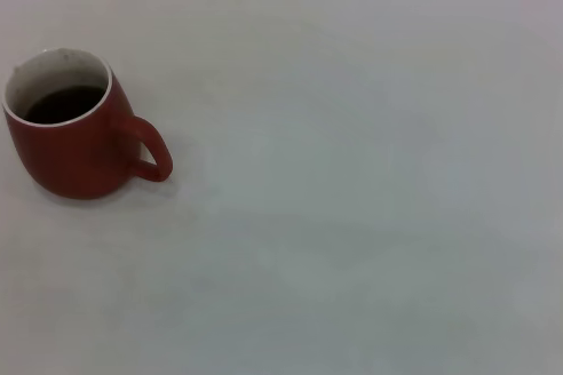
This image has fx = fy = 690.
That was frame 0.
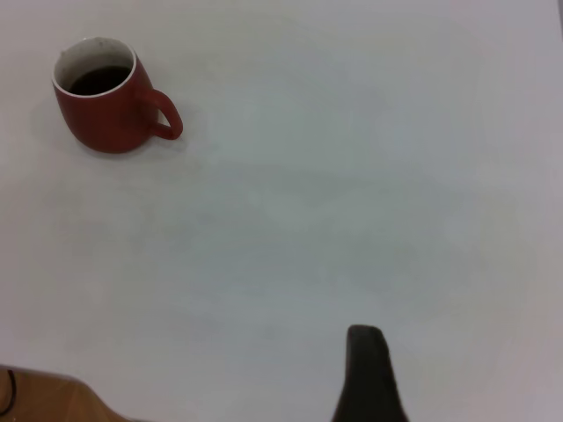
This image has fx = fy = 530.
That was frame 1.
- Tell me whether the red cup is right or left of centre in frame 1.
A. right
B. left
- B
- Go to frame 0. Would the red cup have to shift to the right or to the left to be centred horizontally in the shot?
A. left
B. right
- B
